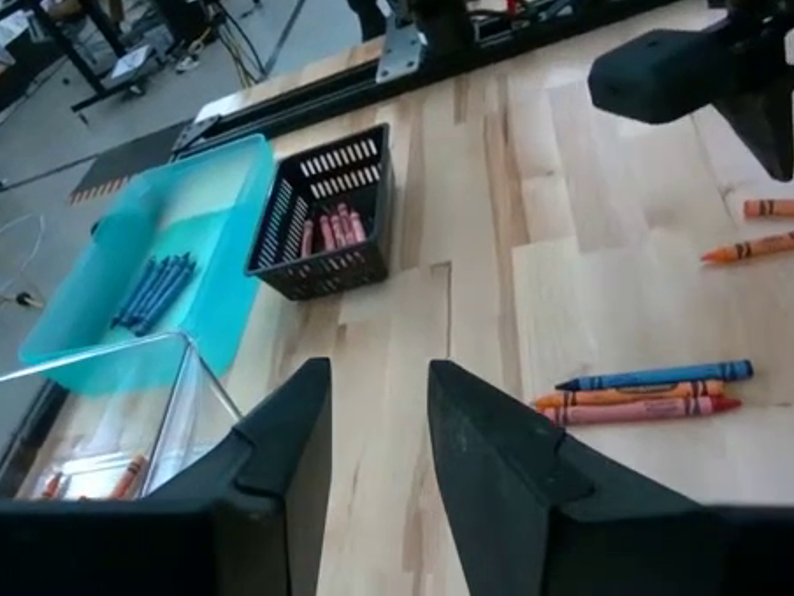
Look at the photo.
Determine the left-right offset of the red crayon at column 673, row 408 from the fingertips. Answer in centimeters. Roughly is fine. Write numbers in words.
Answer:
sixteen centimetres right
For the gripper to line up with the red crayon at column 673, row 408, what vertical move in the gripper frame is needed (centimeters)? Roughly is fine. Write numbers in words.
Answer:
ten centimetres down
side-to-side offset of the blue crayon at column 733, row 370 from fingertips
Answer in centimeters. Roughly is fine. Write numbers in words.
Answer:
nineteen centimetres right
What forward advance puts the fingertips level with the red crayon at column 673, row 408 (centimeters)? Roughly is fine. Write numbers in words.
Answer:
fourteen centimetres
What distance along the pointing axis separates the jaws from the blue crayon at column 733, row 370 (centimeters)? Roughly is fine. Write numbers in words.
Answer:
fifteen centimetres
